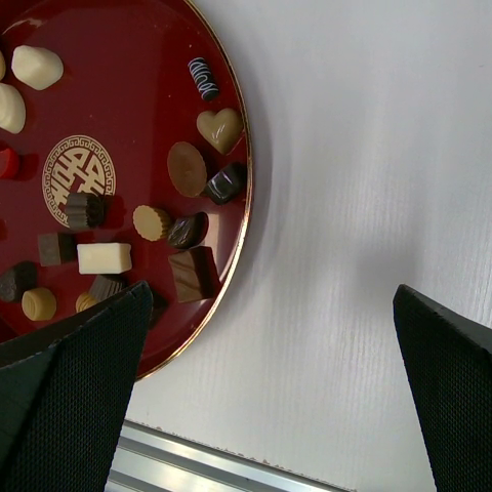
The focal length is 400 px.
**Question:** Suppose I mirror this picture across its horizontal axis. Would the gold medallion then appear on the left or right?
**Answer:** left

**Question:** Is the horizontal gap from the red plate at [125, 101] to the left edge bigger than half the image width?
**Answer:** no

